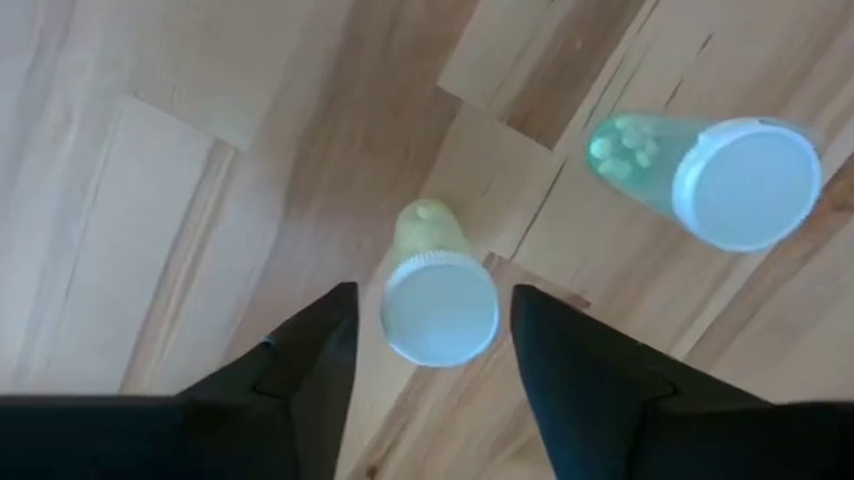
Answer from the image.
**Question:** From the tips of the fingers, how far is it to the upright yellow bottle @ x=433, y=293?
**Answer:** 10 millimeters.

